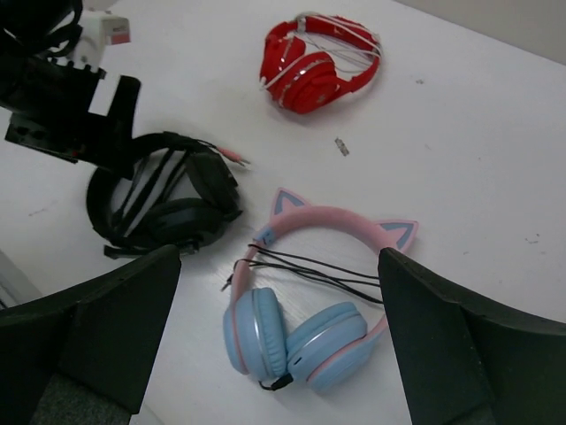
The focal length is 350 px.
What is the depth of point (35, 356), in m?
0.067
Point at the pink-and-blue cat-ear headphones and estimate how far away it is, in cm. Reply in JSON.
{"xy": [329, 347], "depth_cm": 29.7}
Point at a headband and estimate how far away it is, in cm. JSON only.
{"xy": [294, 214], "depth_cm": 41.2}
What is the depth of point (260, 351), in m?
0.306
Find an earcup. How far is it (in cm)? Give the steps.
Location: (339, 325)
Opposite edges: (287, 365), (357, 311)
Apparent size = √((357 - 287)² + (365 - 311)²) = 88 px
Real size ≈ 8.0 cm
Distance = focal length × real size / apparent size = 350 × 8.0 / 88 = 31.8 cm
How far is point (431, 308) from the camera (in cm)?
9.3
